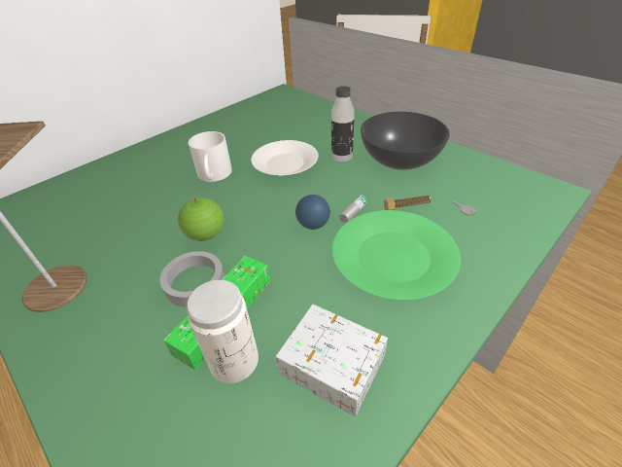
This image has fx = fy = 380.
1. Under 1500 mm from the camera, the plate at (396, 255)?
Yes
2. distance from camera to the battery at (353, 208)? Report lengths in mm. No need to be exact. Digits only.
703
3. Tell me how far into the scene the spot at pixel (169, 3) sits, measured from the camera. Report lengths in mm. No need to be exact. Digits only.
876
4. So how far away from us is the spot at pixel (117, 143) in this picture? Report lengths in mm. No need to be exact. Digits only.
934
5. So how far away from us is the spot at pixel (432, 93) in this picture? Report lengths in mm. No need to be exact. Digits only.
946
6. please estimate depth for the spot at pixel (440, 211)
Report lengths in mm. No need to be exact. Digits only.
717
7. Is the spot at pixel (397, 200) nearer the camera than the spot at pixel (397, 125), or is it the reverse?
spot at pixel (397, 200)
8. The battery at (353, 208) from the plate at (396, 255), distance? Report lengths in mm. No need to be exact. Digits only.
127
